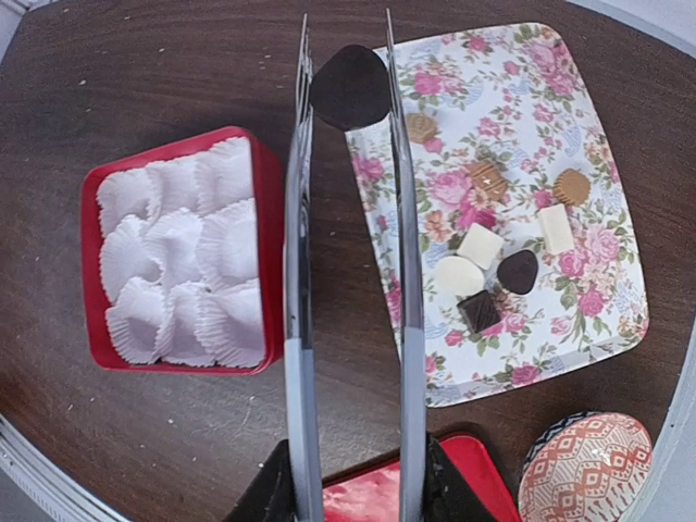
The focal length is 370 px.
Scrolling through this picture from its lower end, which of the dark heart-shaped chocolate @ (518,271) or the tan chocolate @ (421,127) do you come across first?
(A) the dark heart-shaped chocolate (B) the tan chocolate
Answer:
(A) the dark heart-shaped chocolate
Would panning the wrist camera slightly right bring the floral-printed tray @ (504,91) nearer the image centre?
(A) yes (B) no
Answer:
(A) yes
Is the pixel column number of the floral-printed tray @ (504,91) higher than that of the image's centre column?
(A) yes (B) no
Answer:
(A) yes
